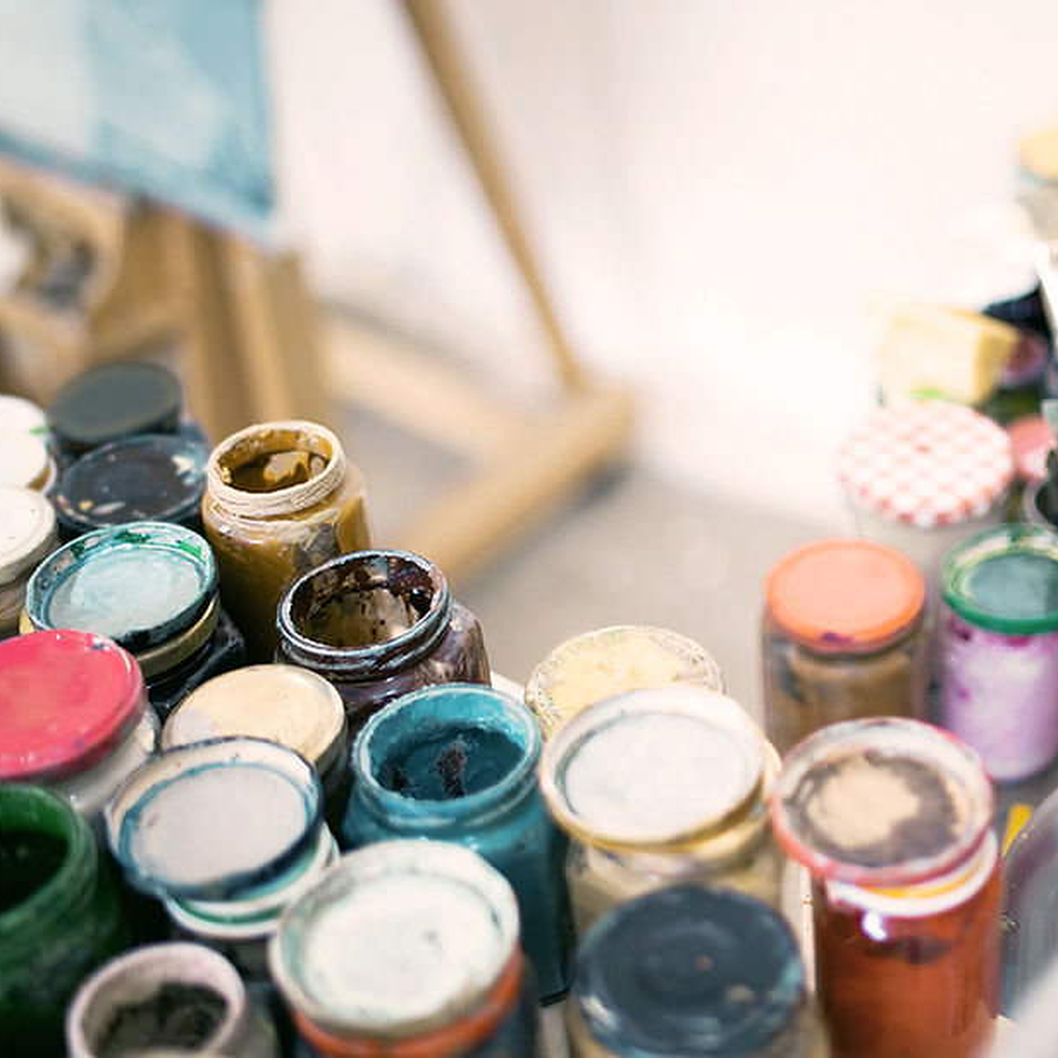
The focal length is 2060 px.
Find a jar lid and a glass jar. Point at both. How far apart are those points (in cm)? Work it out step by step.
Jar lid: at (396, 938), depth ≈ 57.0 cm
Glass jar: at (468, 802), depth ≈ 60.4 cm
Gap across the image ≈ 3.7 cm
Depth gap = 60.4 - 57.0 = 3.4 cm
Total distance = √(gap across the image² + depth gap²) = √(3.7² + 3.4²) = 5.0 cm
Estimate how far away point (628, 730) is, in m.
0.628
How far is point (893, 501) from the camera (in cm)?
86.0
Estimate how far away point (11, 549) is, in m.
0.697
